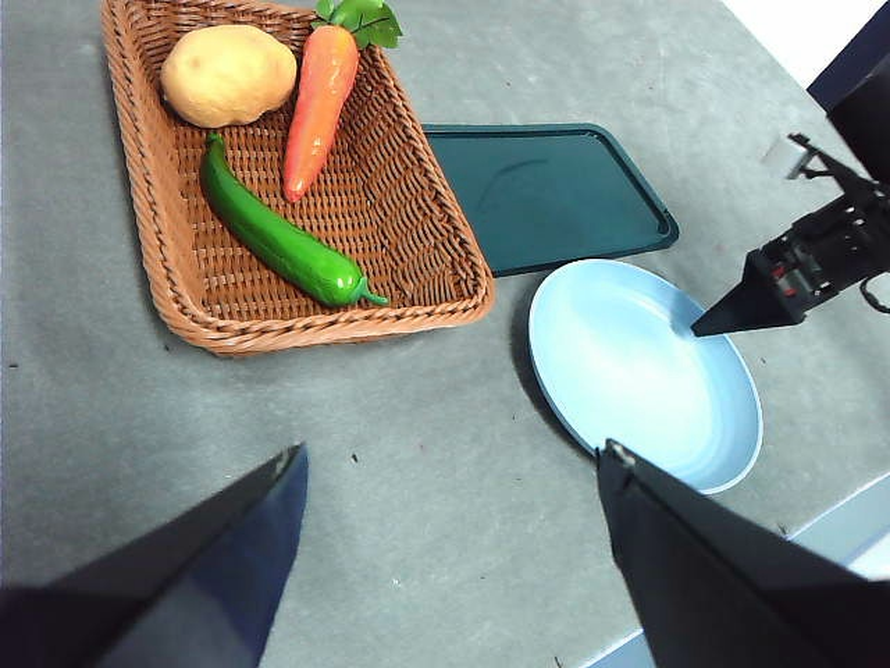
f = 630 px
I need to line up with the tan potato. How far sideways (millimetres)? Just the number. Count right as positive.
-146
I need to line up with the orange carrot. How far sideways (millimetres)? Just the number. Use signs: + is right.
-94
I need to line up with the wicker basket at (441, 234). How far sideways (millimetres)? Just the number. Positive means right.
-10
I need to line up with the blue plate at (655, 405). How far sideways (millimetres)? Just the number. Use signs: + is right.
149
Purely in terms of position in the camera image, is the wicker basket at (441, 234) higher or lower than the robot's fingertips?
higher
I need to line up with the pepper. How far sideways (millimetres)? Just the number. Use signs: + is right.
-106
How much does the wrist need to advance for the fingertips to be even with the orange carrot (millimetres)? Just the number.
358
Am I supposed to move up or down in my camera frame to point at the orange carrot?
up
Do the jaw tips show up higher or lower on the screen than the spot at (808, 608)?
higher
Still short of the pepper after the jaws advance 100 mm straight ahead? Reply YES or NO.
YES
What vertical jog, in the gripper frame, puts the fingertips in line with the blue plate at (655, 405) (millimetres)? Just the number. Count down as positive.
145
